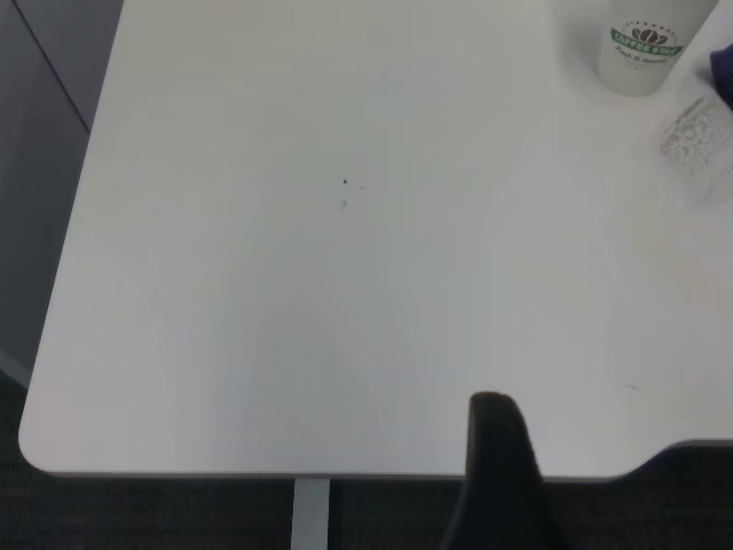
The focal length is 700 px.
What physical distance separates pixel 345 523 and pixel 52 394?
35.26 inches

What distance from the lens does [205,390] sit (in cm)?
49.0

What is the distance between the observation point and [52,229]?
1034 millimetres

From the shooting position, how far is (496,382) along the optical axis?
0.487 meters

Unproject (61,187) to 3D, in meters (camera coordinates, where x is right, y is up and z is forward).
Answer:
(-0.476, 0.146, 1.076)

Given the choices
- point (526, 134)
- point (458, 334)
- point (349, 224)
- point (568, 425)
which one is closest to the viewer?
point (568, 425)

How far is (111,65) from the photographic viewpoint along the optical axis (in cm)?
63.6

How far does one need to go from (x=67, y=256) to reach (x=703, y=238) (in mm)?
486

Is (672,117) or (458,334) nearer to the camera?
(458,334)

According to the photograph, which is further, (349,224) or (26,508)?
(26,508)

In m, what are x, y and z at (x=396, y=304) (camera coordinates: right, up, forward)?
(0.017, -0.015, 0.517)

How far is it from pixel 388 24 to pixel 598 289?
31.8 cm

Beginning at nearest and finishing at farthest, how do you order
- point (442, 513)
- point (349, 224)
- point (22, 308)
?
point (349, 224) → point (22, 308) → point (442, 513)

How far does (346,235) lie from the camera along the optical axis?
1.794 feet

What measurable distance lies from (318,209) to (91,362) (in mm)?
203

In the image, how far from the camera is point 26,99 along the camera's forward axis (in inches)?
38.65

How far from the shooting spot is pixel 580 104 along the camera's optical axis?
0.603m

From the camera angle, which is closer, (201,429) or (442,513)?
(201,429)

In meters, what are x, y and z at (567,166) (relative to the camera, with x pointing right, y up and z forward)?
(0.157, 0.095, 0.573)

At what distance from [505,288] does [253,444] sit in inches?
8.37

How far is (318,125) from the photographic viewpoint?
600 mm

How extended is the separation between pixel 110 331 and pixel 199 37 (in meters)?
0.299

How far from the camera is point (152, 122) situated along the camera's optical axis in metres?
0.606
